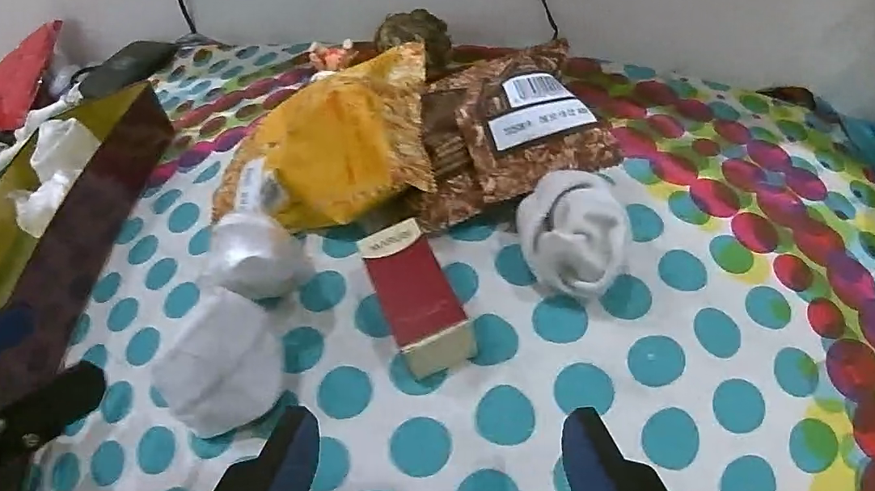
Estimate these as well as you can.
With respect to the sock ball, the yellow packet near (352, 153) is positioned to the left in the frame.
For the brown packet near (522, 128) versus the sock ball in the camera frame, the vertical direction is up.
Shifting the yellow packet near (352, 153) onto where the red box near (420, 306) is means going, along the camera's axes, 3 cm to the right, 7 cm down and 4 cm back.
Since the brown packet near (522, 128) won't move, the yellow packet near (352, 153) must go to the right in the image to meet it.
